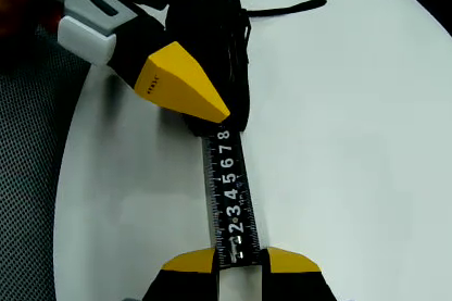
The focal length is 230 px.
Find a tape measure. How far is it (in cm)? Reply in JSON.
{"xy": [228, 192], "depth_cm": 12.4}
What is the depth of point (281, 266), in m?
0.085
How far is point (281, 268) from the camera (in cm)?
8.3
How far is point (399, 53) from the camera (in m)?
0.200
